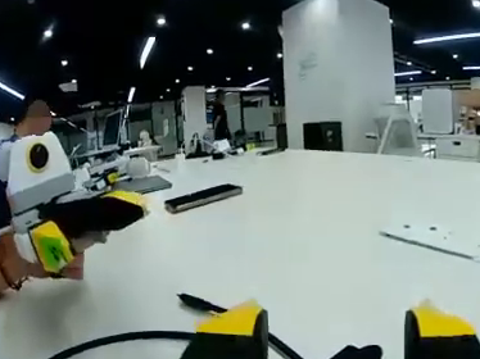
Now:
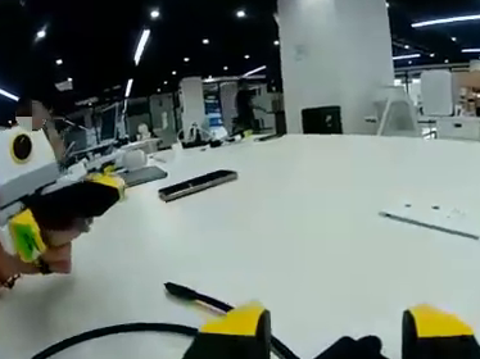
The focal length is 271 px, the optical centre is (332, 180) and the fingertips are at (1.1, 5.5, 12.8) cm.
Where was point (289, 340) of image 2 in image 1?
[299, 348]
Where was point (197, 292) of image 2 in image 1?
[211, 304]
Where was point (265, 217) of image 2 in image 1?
[270, 233]
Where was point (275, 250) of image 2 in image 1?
[281, 265]
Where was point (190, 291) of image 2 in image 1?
[205, 302]
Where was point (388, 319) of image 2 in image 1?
[387, 331]
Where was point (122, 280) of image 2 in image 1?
[133, 288]
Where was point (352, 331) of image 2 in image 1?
[355, 341]
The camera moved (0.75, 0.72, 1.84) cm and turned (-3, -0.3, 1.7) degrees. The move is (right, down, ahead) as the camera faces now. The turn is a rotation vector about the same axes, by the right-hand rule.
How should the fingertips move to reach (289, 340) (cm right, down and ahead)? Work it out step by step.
In image 1: (299, 348)
Lens distortion: too large to triangulate
Estimated depth ≈ 14.2 cm
Right of the camera ≈ -2.6 cm
Down from the camera ≈ 9.7 cm
Offset = (right, down, depth) - fingertips = (-2.6, 9.7, 14.2) - (1.1, 5.5, 12.8) = (-3.7, 4.2, 1.4) cm
Between the fingers? no
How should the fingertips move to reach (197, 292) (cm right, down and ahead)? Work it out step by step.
In image 1: (211, 304)
Lens distortion: too large to triangulate
Estimated depth ≈ 17.7 cm
Right of the camera ≈ -10.4 cm
Down from the camera ≈ 8.7 cm
Offset = (right, down, depth) - fingertips = (-10.4, 8.7, 17.7) - (1.1, 5.5, 12.8) = (-11.5, 3.2, 4.9) cm
Between the fingers? no
